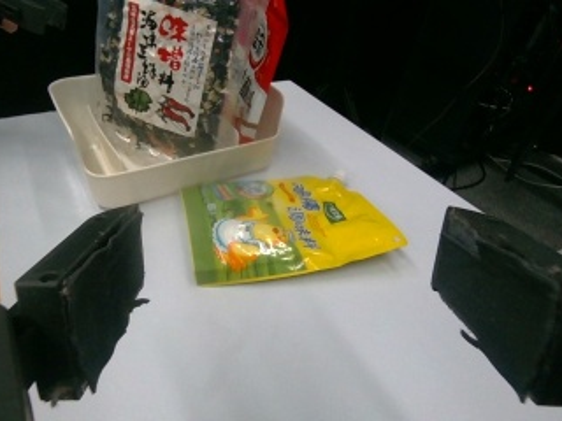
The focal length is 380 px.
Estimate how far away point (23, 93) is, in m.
1.192
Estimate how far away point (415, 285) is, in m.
0.355
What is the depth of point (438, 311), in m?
0.334
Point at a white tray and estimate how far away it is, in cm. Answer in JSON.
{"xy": [125, 183], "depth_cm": 37.4}
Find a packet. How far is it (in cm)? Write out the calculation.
Location: (278, 228)
Edge pixels: (191, 236), (385, 217)
Size in pixels = √((385 - 191)² + (236 - 217)²) = 195 px
True size ≈ 19.7 cm
Distance = focal length · true size / size in pixels = 380 · 19.7 / 195 = 38.4 cm
